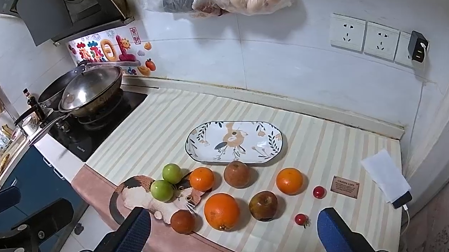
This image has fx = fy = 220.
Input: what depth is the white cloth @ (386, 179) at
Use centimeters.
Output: about 48.0 centimeters
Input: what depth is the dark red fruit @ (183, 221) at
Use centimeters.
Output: about 46.1 centimeters
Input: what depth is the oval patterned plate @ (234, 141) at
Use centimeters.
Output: about 64.9 centimeters
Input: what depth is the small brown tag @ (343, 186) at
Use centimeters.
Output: about 50.6 centimeters
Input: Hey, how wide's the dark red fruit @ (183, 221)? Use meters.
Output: about 0.056 meters
